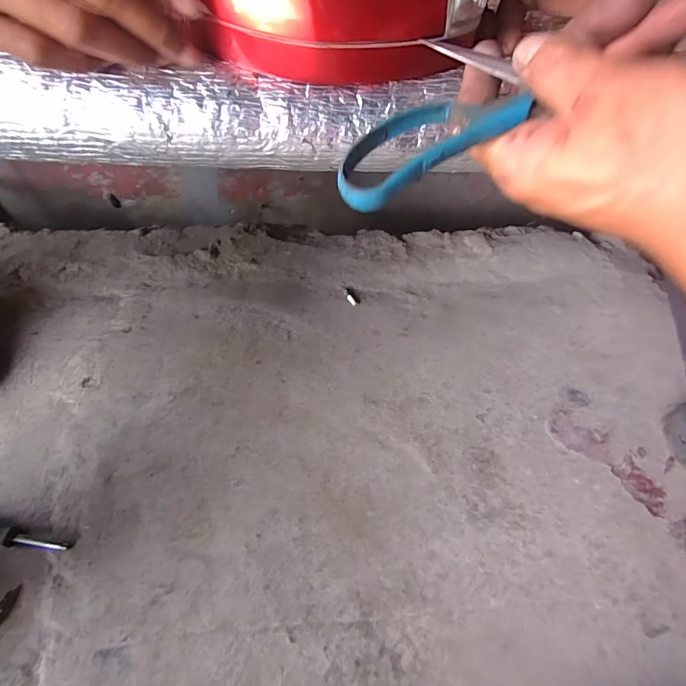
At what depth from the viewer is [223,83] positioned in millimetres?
227

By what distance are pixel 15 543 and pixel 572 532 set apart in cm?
63.9

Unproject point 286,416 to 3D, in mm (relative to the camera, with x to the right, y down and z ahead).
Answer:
(-79, 99, 589)

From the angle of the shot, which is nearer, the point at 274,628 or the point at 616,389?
the point at 274,628

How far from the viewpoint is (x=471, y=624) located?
0.455 metres

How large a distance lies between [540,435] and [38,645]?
24.22 inches

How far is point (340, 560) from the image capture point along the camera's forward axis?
0.489 m

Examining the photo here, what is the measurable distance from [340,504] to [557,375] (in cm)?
37.4

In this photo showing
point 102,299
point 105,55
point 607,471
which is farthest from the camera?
point 102,299

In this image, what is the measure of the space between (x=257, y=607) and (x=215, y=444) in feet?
0.640

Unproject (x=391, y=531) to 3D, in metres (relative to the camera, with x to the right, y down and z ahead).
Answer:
(0.056, 0.220, 0.510)

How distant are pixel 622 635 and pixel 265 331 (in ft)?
1.858

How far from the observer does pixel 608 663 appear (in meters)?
0.437

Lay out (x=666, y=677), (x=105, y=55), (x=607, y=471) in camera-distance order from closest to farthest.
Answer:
(x=105, y=55) < (x=666, y=677) < (x=607, y=471)

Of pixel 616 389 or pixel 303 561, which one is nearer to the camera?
pixel 303 561

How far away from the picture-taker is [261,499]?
524 mm

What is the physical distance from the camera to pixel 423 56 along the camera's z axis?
22.2cm

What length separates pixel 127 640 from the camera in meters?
0.443

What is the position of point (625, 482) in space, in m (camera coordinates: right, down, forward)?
(0.355, 0.173, 0.540)

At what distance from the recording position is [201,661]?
433 millimetres

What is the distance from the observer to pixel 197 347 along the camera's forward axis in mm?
646

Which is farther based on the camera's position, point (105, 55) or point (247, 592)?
point (247, 592)

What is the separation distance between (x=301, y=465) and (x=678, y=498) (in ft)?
1.535
